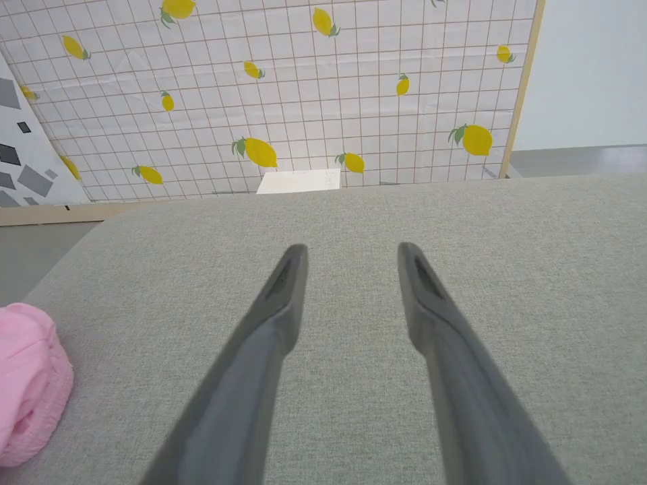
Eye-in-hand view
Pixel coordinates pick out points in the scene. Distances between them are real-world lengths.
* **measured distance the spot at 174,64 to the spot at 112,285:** 65.8cm
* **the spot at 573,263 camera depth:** 27.5cm
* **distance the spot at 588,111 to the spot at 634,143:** 23.2cm
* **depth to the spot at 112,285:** 33.3cm
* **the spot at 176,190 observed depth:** 100.8cm
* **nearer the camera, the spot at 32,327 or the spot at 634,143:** the spot at 32,327
